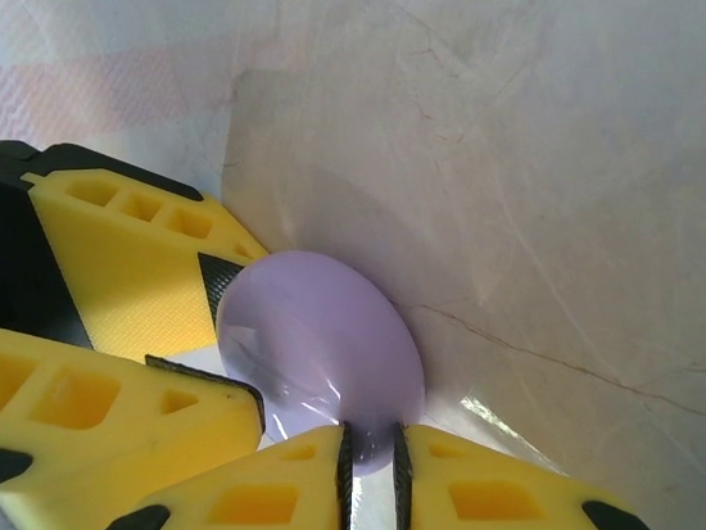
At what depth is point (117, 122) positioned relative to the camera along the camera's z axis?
6.76 inches

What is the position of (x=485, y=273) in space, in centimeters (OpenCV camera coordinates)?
(2.1, 0.1, 7.9)

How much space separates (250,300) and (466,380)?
4.4cm

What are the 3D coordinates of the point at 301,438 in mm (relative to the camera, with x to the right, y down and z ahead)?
(-8, 28, 82)

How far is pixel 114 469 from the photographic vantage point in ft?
0.241

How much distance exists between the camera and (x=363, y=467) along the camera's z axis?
0.098 m

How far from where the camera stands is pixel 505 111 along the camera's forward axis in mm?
66

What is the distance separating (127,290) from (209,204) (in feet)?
0.098

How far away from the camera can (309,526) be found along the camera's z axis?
0.190 ft

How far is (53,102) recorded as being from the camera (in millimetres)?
219

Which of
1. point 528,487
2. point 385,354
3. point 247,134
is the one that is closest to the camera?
point 528,487

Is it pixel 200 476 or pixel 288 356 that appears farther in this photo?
pixel 288 356

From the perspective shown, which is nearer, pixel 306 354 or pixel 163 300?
pixel 306 354

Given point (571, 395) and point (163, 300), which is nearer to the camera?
point (571, 395)

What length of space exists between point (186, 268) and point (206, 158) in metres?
0.033

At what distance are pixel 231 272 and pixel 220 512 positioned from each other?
0.202ft

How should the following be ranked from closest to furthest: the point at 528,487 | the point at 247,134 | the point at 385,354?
the point at 528,487 → the point at 385,354 → the point at 247,134

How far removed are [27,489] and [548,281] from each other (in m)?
0.076

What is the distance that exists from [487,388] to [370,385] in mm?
21

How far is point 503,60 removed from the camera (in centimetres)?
6.4

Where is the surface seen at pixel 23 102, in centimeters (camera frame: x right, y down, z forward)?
(-16.8, -8.3, 25.8)

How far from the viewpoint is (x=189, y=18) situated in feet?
0.373

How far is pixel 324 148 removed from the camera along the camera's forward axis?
0.097 m
